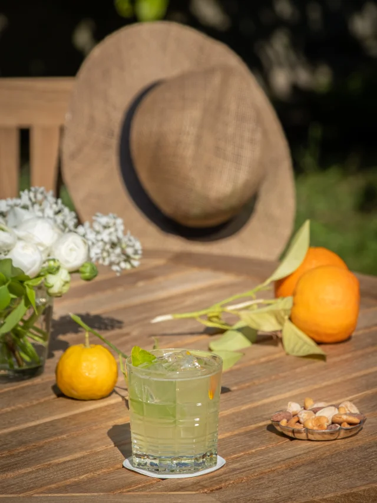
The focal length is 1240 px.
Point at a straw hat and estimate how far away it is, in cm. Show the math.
Location: (178, 145)
Endpoints: (90, 53), (281, 251)
Apparent span = sqrt((281 - 90)^2 + (251 - 53)^2) = 275 px
Physical span: about 44.9 cm
Depth = focal length * physical span / apparent span = 1240 * 44.9 / 275 = 202.5 cm
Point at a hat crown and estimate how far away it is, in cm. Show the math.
Location: (198, 146)
Endpoints: (195, 226), (203, 70)
Apparent span = sqrt((203 - 195)^2 + (226 - 70)^2) = 156 px
Physical span: about 25.1 cm
Depth = focal length * physical span / apparent span = 1240 * 25.1 / 156 = 199.5 cm
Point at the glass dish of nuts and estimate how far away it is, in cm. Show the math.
Location: (319, 420)
Endpoints: (271, 420), (365, 420)
Apparent span = 365 - 271 = 94 px
Physical span: about 8.0 cm
Depth = focal length * physical span / apparent span = 1240 * 8.0 / 94 = 105.5 cm
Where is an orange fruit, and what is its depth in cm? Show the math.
Location: (326, 304)
Endpoints: (321, 341), (331, 265)
Apparent span = sqrt((331 - 321)^2 + (341 - 265)^2) = 77 px
Physical span: about 7.8 cm
Depth = focal length * physical span / apparent span = 1240 * 7.8 / 77 = 125.6 cm
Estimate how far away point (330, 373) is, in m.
1.20
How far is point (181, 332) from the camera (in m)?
1.33
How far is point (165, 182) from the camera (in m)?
1.97
